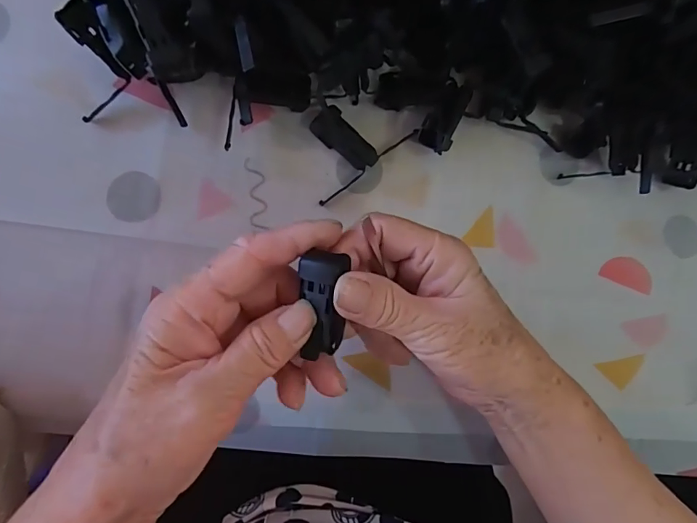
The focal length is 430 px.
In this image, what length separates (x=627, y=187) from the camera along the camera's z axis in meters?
0.30

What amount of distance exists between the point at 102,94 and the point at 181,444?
0.22m

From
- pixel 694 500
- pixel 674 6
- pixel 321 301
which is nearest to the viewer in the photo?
pixel 321 301

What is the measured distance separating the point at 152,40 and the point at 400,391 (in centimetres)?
25.0

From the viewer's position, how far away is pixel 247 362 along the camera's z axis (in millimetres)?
177

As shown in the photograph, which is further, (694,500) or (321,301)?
(694,500)

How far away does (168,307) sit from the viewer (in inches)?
6.92

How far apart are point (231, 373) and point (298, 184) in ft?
0.50

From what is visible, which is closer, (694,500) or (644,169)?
(644,169)

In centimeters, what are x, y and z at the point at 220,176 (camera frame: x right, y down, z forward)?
(-8.2, -5.4, 28.4)

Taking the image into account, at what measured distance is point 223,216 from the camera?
0.28 m

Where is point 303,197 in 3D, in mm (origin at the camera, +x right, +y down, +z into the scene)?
(-29, -42, 289)

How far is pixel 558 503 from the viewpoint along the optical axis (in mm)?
236

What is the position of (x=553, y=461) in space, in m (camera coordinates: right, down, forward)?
(0.106, 0.104, 0.221)

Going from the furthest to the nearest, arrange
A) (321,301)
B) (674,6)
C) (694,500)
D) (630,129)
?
(694,500) > (630,129) > (674,6) > (321,301)

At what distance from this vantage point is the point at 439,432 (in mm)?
289

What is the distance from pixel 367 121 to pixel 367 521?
0.29 meters

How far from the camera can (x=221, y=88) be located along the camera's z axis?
0.936ft

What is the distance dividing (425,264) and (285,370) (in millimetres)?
86

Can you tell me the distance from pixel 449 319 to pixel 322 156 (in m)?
0.15

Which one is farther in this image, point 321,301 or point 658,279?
point 658,279

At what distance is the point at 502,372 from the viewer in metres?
0.20

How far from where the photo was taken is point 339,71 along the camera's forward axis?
247 mm
